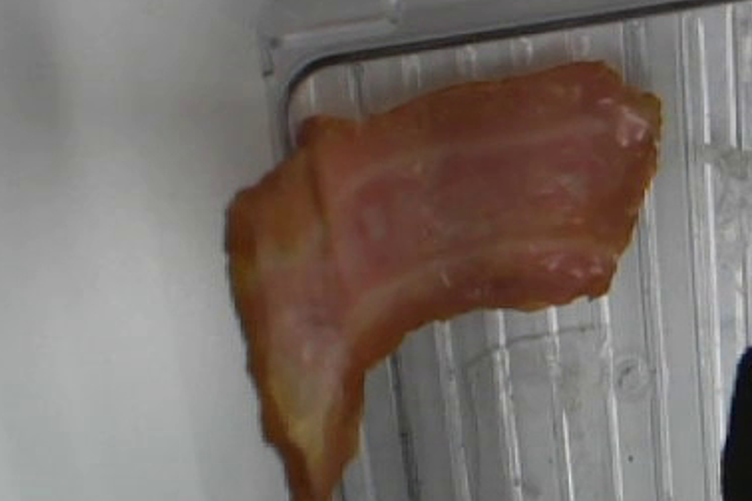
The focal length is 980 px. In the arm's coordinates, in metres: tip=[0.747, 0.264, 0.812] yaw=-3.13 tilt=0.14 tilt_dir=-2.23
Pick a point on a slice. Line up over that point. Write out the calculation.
Slice: pixel (472, 197)
Spot straight below the gripper: (331, 413)
Offset right in the image ≈ 0.035 m
Offset up in the image ≈ 0.007 m
Image right, in the arm's axes = (cos(yaw), sin(yaw)) = (cos(-3.13), sin(-3.13)) = (-1.000, -0.012)
Image up, in the arm's axes = (-sin(yaw), cos(yaw)) = (0.012, -1.000)
Move = offset right × image right + offset up × image up = 0.035 × (-1.000, -0.012) + 0.007 × (0.012, -1.000) = (-0.035, -0.007) m
Target = tip + move = (0.747, 0.264) + (-0.035, -0.007) = (0.712, 0.257) m
Distance to move = √((-0.035)² + (-0.007)²) = 0.036 m
Lined up to begin with (within 0.02 m)? 0.036 ≥ 0.02, so no
